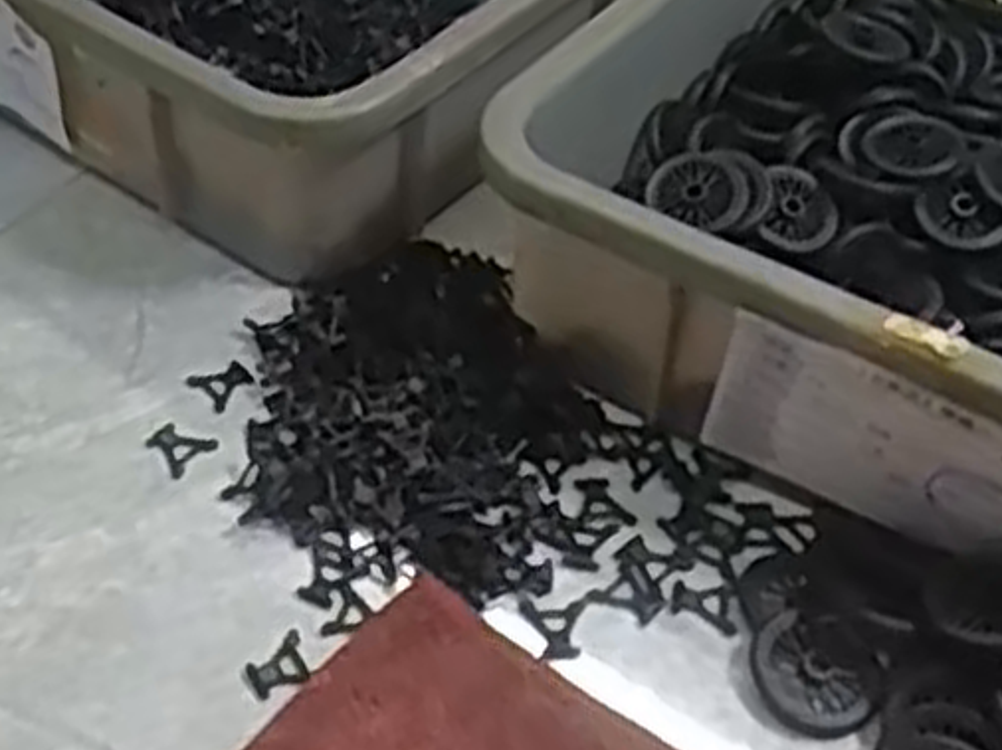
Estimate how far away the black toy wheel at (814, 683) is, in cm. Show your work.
Edge pixels: (749, 669), (880, 669)
Physical span ~ 3.9 cm
Span in pixels = 880 - 749 = 131 px
Focal length ~ 1450 px
Distance from the camera = focal length * physical span / span in pixels = 1450 * 3.9 / 131 = 43.2 cm
